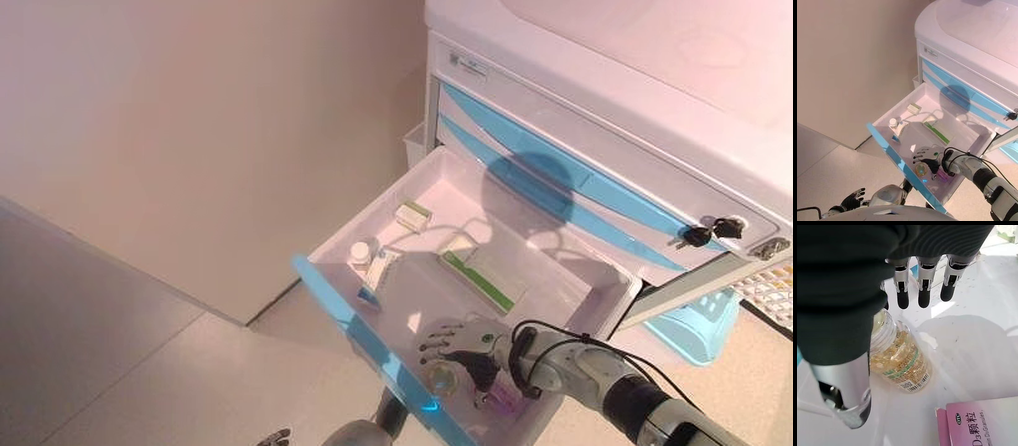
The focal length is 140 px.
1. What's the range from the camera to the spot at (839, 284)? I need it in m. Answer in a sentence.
The z-distance from the camera to the spot at (839, 284) is 0.045 m.
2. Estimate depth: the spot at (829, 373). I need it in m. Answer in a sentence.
In this image, the depth of the spot at (829, 373) is roughly 0.060 m.
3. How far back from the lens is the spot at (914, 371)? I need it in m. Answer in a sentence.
The distance from the camera to the spot at (914, 371) is 0.135 m.
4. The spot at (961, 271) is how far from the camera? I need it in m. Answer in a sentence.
The distance between the camera and the spot at (961, 271) comes out to 0.126 m.
